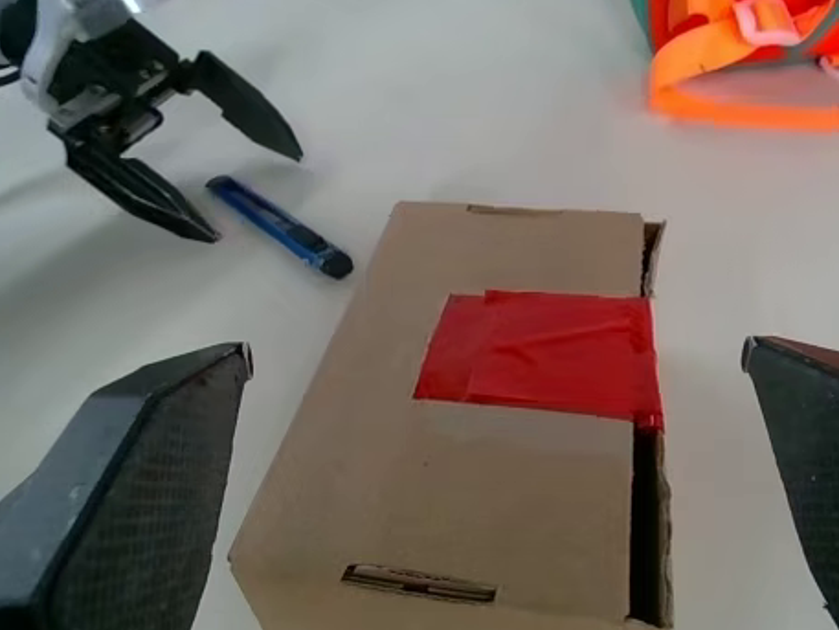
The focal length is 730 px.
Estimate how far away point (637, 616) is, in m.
0.14
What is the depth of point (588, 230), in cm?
24.0
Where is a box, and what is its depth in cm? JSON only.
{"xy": [469, 551], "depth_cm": 15.3}
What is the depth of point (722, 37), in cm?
39.3
